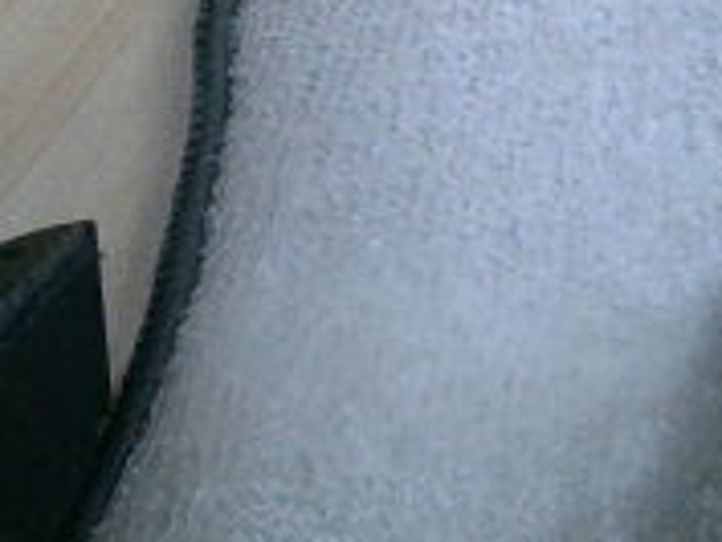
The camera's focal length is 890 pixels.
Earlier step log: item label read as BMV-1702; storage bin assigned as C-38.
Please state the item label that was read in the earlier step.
BMV-1702
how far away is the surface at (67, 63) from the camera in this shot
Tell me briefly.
Approximately 127 mm.
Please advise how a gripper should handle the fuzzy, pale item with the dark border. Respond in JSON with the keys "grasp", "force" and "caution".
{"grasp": "pinch the item at its dark stitched border", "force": "gentle to moderate", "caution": "avoid snagging or pulling the fuzzy fibres"}
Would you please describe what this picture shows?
The picture shows a close, blurry view of a pale grey, fuzzy textile with a dark stitched border, beside a light wood-like surface and a black object at the lower left.
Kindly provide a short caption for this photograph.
Pale fuzzy fabric with dark stitched edging
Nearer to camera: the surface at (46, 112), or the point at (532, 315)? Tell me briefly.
Should be the point at (532, 315).
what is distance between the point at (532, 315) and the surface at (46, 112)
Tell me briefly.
They're about 74 mm apart.
